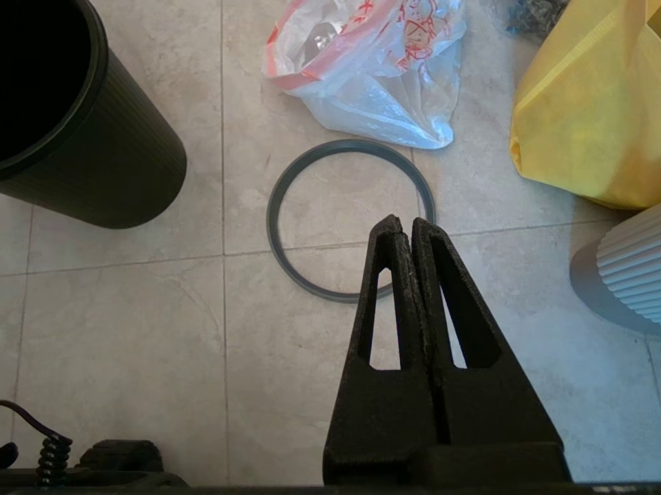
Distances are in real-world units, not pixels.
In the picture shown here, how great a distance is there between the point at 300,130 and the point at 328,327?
0.319 m

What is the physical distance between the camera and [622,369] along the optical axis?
58.9 centimetres

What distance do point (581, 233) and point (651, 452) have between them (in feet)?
1.055

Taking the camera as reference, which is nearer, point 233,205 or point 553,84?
point 553,84

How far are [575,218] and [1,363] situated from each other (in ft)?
2.923

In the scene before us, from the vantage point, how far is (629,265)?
0.466m

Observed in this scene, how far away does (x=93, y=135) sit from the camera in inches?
19.70

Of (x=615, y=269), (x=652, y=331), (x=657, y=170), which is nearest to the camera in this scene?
(x=657, y=170)

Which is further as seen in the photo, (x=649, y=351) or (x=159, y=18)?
(x=159, y=18)

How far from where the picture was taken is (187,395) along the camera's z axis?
65.4cm

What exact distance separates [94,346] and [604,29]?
793mm

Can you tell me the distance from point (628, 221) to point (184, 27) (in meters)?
0.759

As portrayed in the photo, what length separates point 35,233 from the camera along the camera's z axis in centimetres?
73.8

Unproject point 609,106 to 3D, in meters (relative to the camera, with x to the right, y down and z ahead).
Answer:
(0.327, -0.167, 0.485)

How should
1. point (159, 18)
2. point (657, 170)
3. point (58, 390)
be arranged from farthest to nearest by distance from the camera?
1. point (159, 18)
2. point (58, 390)
3. point (657, 170)

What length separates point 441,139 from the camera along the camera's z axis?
0.659 m

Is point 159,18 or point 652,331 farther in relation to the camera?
point 159,18

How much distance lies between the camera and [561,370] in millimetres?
599

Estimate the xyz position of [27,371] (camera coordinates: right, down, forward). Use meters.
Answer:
(-0.443, 0.183, 0.689)

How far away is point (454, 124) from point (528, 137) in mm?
124

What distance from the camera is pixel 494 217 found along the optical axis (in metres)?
0.656

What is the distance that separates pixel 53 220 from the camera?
0.739 metres

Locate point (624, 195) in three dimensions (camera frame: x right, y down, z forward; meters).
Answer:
(0.371, -0.066, 0.519)
